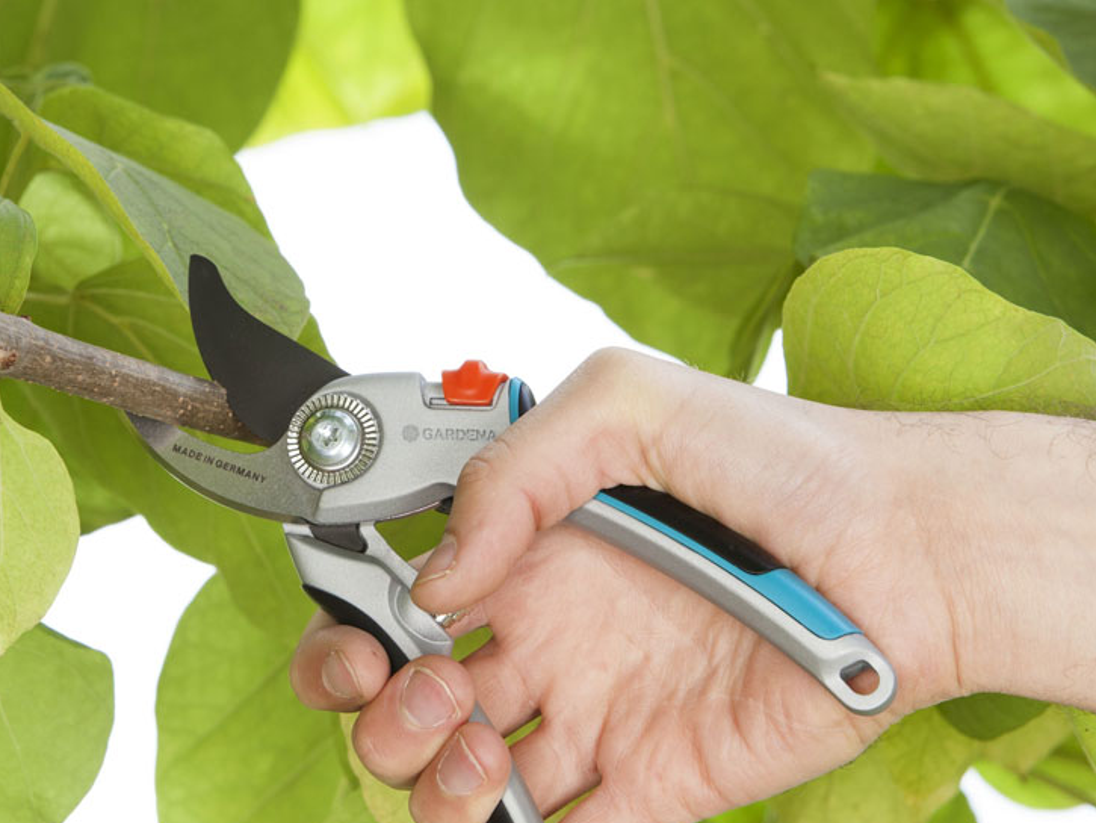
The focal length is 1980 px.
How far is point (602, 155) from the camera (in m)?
0.711
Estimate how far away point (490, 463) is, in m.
0.515
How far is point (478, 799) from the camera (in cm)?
54.5
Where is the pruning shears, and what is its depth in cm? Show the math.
Location: (419, 469)
Edge pixels: (195, 344), (871, 714)
Size in the image = √((871 − 195)² + (714 − 344)²) = 771 px
True size ≈ 20.6 cm
Distance from the camera = focal length × true size / size in the image = 1980 × 20.6 / 771 = 52.9 cm
